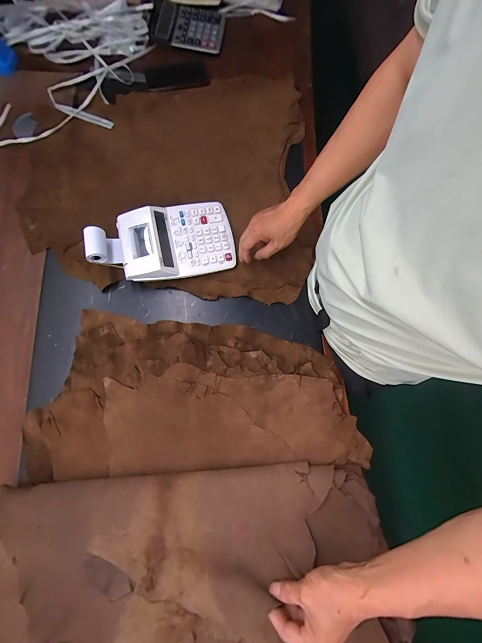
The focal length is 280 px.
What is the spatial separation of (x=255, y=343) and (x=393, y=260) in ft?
1.09

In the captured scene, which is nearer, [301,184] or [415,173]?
[415,173]

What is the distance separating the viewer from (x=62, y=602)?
0.41m

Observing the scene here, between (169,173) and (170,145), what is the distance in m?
0.08

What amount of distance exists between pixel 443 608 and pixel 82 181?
0.89 metres

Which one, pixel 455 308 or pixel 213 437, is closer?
pixel 455 308

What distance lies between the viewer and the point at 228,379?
1.726ft

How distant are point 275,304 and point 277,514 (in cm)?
37.1

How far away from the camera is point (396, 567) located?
0.31m

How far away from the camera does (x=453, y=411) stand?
101.7cm

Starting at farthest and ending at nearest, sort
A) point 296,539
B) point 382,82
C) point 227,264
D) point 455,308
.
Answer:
1. point 227,264
2. point 296,539
3. point 382,82
4. point 455,308

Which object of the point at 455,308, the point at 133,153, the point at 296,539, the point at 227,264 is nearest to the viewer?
the point at 455,308

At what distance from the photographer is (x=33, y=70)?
0.74 meters

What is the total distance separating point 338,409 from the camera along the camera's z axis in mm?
528

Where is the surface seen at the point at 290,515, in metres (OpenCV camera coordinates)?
(0.078, 0.308, 0.443)

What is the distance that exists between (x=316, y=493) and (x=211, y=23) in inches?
47.80

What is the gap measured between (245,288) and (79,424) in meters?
0.40

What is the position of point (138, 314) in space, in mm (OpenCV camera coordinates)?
(-209, -15, 572)

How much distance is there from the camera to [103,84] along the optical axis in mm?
720

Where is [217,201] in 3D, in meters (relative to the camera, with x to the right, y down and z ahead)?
(-0.053, -0.265, 0.617)

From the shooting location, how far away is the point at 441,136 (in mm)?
211

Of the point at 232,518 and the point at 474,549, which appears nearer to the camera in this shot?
the point at 474,549

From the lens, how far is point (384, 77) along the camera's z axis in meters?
0.35
